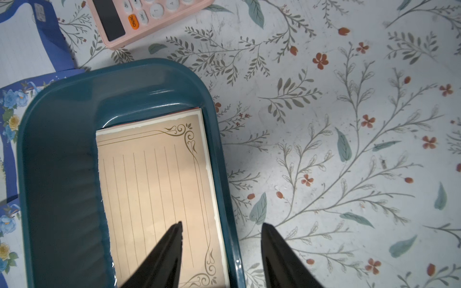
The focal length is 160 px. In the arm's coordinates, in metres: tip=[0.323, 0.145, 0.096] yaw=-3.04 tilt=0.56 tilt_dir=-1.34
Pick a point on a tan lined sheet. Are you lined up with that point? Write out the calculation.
Tan lined sheet: pixel (156, 177)
Spot straight below the gripper: (230, 197)
Gap right in the image ≈ -0.082 m
Gap up in the image ≈ 0.019 m
Image right, in the arm's axes = (cos(yaw), sin(yaw)) = (cos(-3.04), sin(-3.04)) = (-0.995, -0.101)
Image up, in the arm's axes = (-sin(yaw), cos(yaw)) = (0.101, -0.995)
Move = gap right * image right + gap up * image up = -0.082 * (-0.995, -0.101) + 0.019 * (0.101, -0.995) = (0.084, -0.011) m
Goal = tip + move = (0.323, 0.145) + (0.084, -0.011) = (0.407, 0.134) m
Distance to move = sqrt(0.084^2 + (-0.011)^2) = 0.085 m
Lined up (within 0.02 m)? 0.085 >= 0.02, so no
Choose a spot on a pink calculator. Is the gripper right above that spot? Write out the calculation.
Pink calculator: pixel (127, 20)
Spot straight below the gripper: (230, 197)
Gap right in the image ≈ -0.118 m
Gap up in the image ≈ 0.185 m
Image right, in the arm's axes = (cos(yaw), sin(yaw)) = (cos(-3.04), sin(-3.04)) = (-0.995, -0.101)
Image up, in the arm's axes = (-sin(yaw), cos(yaw)) = (0.101, -0.995)
Move = gap right * image right + gap up * image up = -0.118 * (-0.995, -0.101) + 0.185 * (0.101, -0.995) = (0.136, -0.172) m
Goal = tip + move = (0.323, 0.145) + (0.136, -0.172) = (0.459, -0.027) m
Distance to move = sqrt(0.136^2 + (-0.172)^2) = 0.219 m
Lined up (within 0.02 m)? 0.219 >= 0.02, so no
